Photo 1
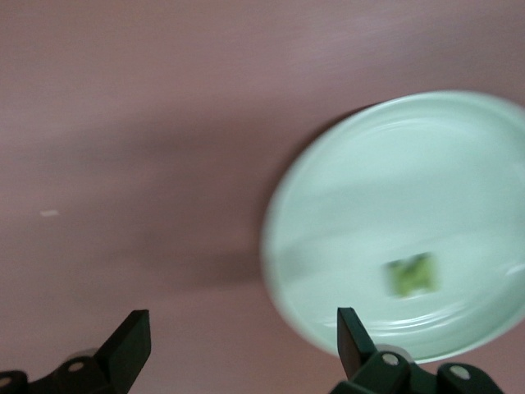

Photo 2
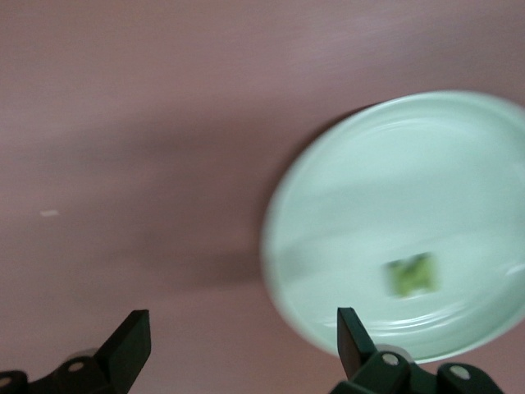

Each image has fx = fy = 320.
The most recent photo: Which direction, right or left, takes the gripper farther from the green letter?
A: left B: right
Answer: A
